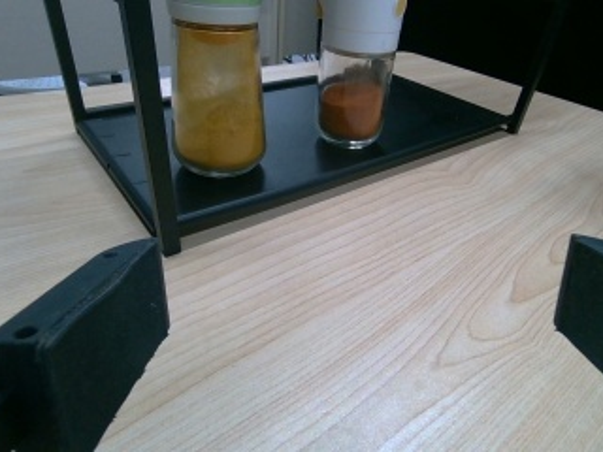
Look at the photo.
Question: Am I right that the point at (x=404, y=258) is closer to the camera than the point at (x=519, y=360), or not?
Answer: No

Question: what is distance of the point at (x=183, y=339) to the camera
Answer: 213mm

Question: How far does the camera sit from the point at (x=157, y=144)?
Answer: 222mm

